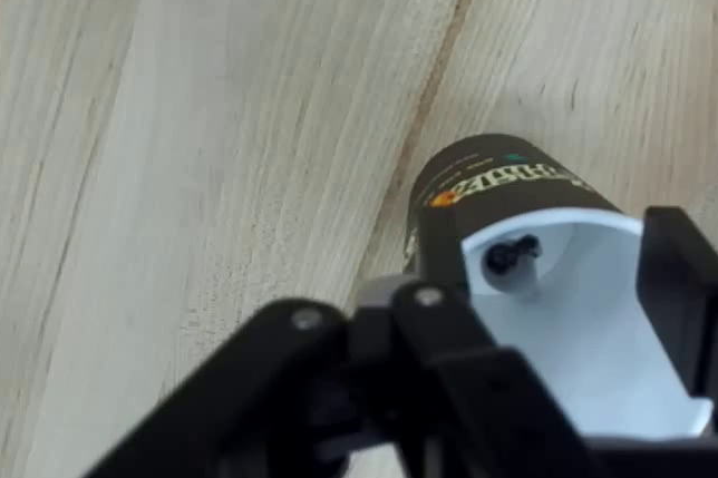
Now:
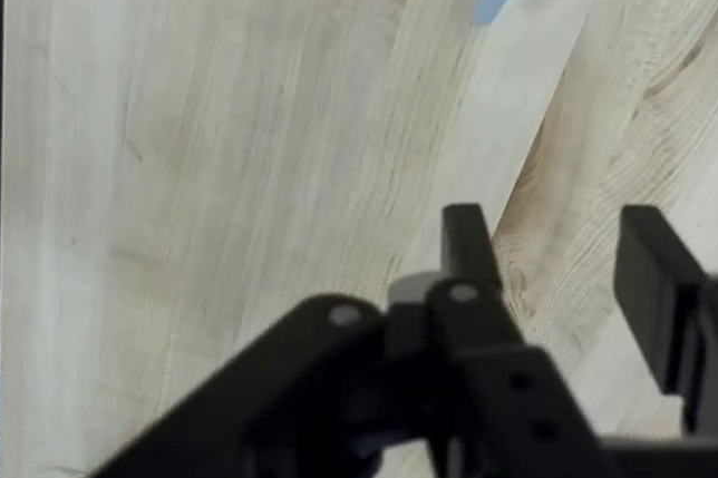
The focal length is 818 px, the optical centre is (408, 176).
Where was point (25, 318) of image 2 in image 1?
out of view
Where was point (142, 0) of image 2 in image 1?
out of view
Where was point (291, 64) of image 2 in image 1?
out of view
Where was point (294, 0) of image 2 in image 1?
out of view
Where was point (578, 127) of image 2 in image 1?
out of view
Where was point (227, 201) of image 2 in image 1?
out of view
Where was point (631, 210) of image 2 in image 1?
moved
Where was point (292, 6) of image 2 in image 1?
out of view
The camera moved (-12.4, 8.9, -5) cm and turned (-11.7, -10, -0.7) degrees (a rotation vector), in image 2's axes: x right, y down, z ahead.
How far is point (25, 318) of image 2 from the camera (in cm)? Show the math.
In image 1: out of view, so can't triangulate
Estimated depth ≈ 53.2 cm
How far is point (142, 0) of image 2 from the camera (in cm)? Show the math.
In image 1: out of view, so can't triangulate
Estimated depth ≈ 40.5 cm
